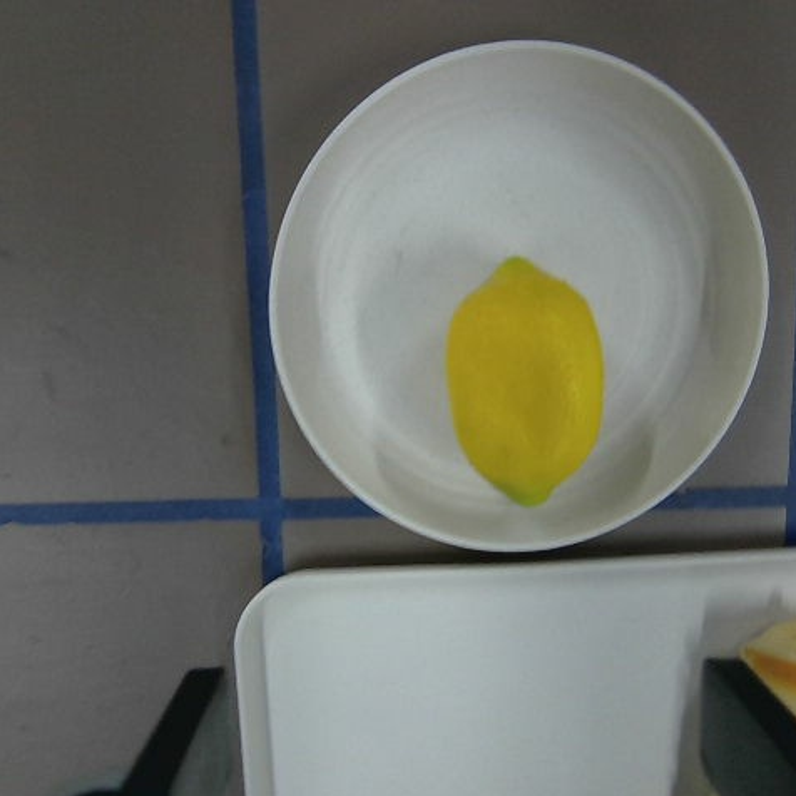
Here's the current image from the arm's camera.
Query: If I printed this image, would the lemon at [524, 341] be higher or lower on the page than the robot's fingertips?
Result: In the image, the lemon at [524, 341] appears higher than the robot's fingertips.
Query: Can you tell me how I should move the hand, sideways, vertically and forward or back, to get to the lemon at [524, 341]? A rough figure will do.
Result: That's 3 centimetres to the right, 7 centimetres up and 12 centimetres forward.
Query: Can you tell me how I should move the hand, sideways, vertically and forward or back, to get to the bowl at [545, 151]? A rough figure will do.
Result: That's 5 centimetres to the right, 14 centimetres up and 17 centimetres forward.
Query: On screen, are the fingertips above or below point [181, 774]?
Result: The fingertips appear above point [181, 774] in the 2D image.
